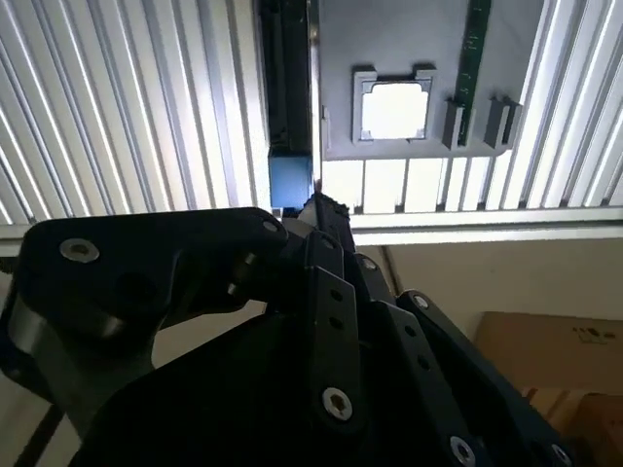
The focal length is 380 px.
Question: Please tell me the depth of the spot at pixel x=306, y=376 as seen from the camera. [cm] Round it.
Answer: 7

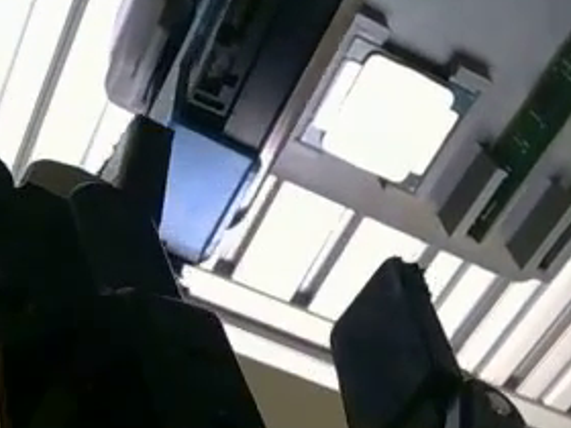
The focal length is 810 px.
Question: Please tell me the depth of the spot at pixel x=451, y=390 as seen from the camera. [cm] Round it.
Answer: 12

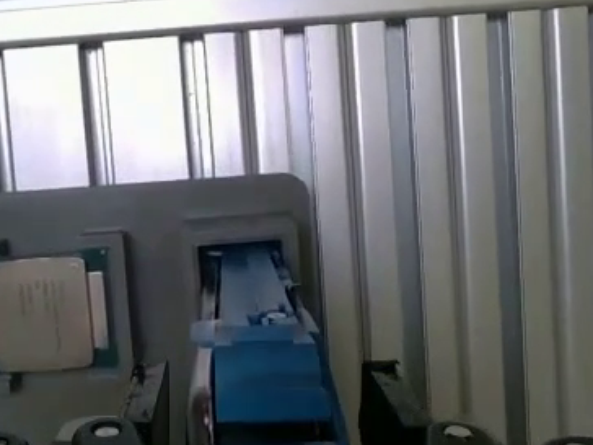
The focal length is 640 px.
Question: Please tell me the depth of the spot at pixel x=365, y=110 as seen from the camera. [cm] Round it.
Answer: 25

